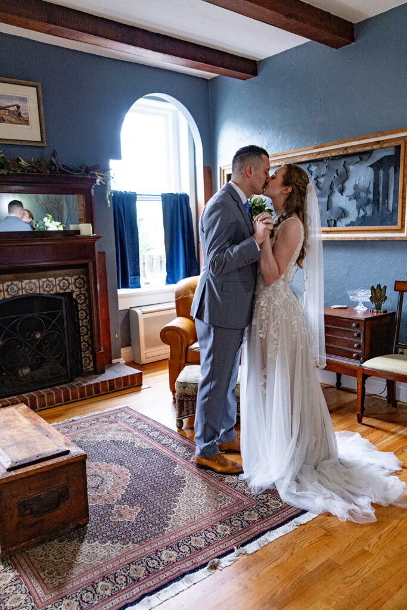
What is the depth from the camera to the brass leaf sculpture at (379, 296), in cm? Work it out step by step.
Edge pixels: (379, 284), (377, 312)
True size across the line of sight: about 21.8 cm
Size in pixels = sqrt((379 - 377)^2 + (312 - 284)^2) = 28 px
Focal length: about 470 px
Distance from the camera = focal length * true size / size in pixels = 470 * 21.8 / 28 = 365.9 cm
